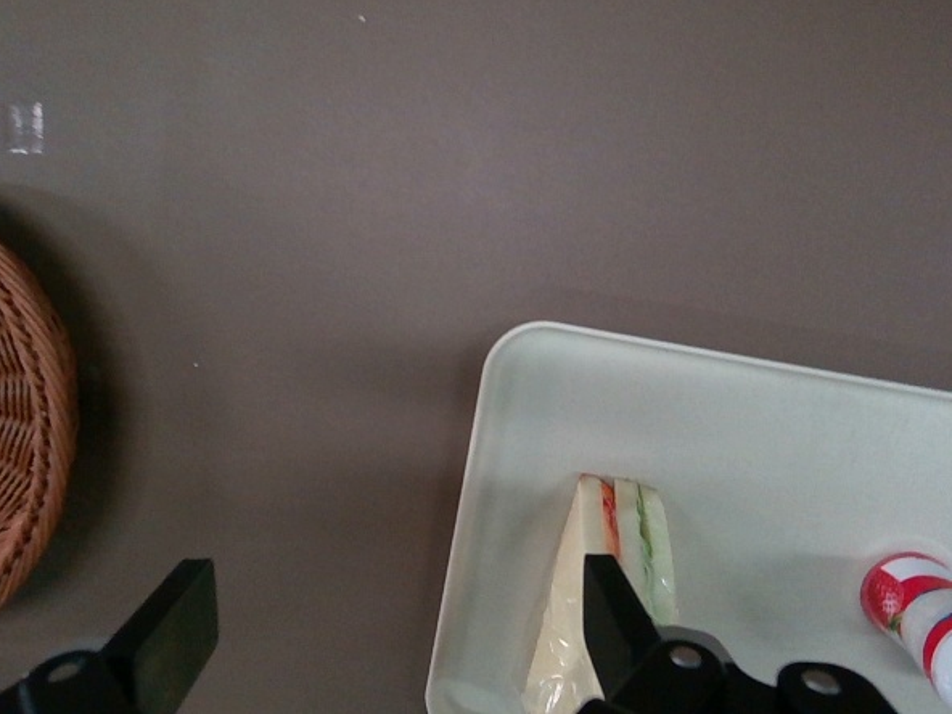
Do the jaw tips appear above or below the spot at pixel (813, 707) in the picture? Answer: The jaw tips appear above the spot at pixel (813, 707) in the picture.
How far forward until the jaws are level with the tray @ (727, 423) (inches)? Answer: 7.0 inches.
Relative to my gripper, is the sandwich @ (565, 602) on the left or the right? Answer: Right, no doubt.
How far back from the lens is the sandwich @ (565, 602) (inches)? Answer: It's roughly 13.6 inches from the lens.
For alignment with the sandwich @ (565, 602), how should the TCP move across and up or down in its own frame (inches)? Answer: The gripper should go 3.2 inches right and 4.9 inches down.
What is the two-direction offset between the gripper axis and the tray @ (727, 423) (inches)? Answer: Aligning the claw with the tray @ (727, 423) in the gripper's own frame takes 6.7 inches right and 1.0 inches down.
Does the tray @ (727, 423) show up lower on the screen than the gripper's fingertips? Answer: No.
